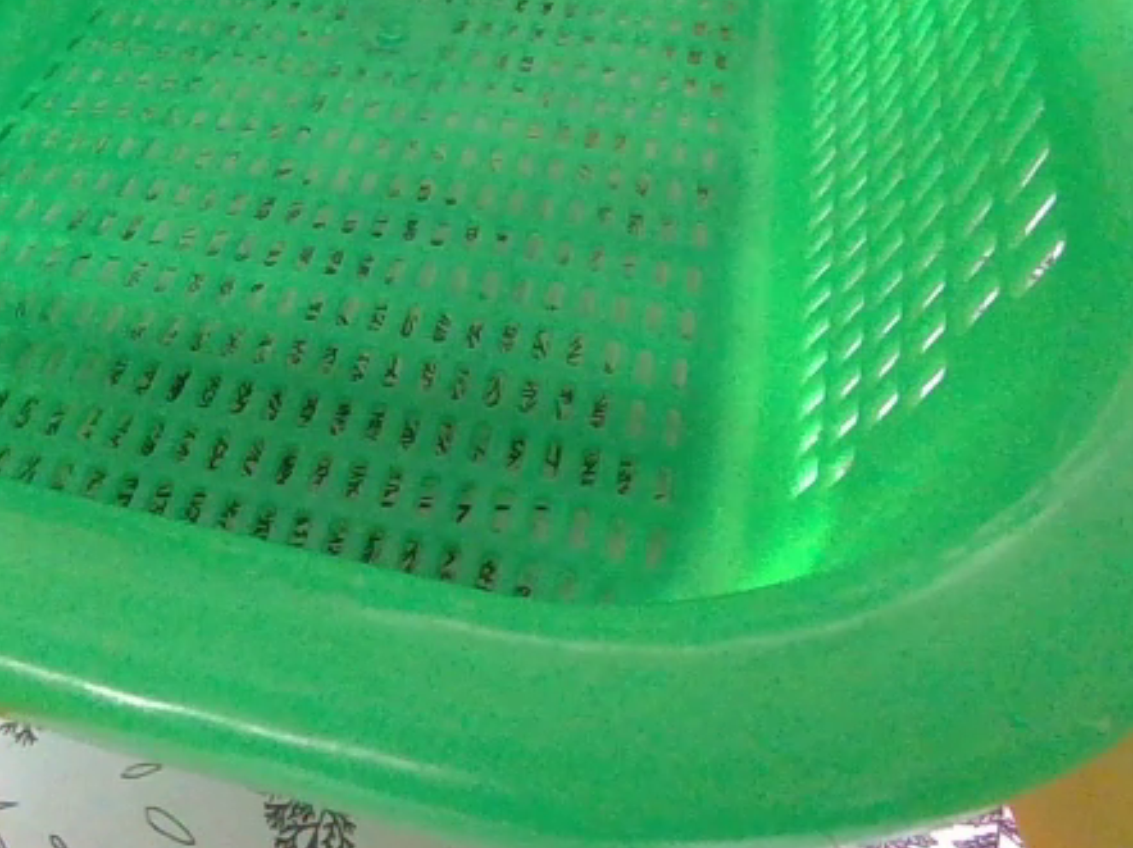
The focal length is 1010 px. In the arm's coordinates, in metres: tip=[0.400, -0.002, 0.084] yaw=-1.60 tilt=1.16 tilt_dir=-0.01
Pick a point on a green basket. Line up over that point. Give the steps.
Green basket: pixel (411, 613)
Going straight down, the gripper lands at: (481, 662)
Offset right in the image ~ -0.004 m
Offset up in the image ~ -0.006 m, ignoring height (the point only appears above the landing spot because of the viewpoint)
Image right, in the arm's axes = (cos(yaw), sin(yaw)) = (cos(-1.60), sin(-1.60)) = (-0.029, -1.000)
Image up, in the arm's axes = (-sin(yaw), cos(yaw)) = (1.000, -0.029)
Move = offset right * image right + offset up * image up = -0.004 * (-0.029, -1.000) + (-0.006) * (1.000, -0.029) = (-0.006, 0.004) m
New position = tip + move = (0.400, -0.002) + (-0.006, 0.004) = (0.394, 0.002) m
Distance to move = sqrt((-0.006)**2 + 0.004**2) = 0.007 m
Lined up before moving (within 0.02 m)? 0.007 < 0.02, so yes
